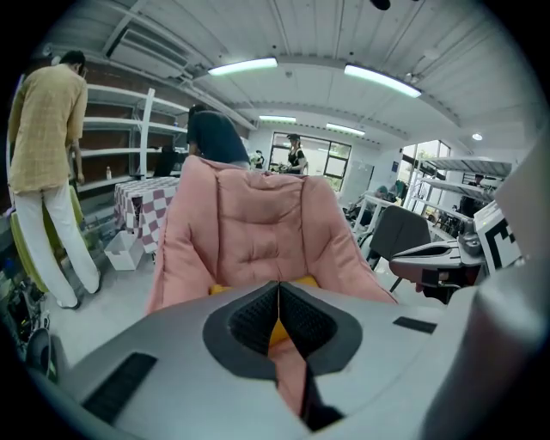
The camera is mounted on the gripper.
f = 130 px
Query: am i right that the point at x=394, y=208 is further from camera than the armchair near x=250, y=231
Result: Yep.
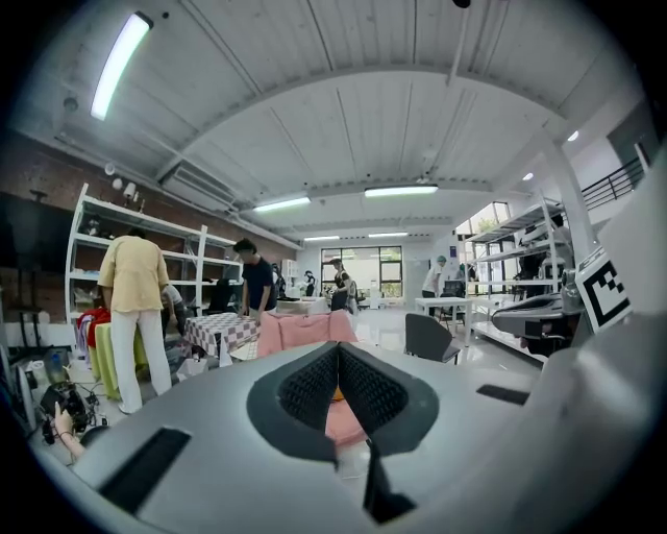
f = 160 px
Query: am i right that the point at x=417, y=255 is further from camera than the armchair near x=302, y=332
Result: Yep.
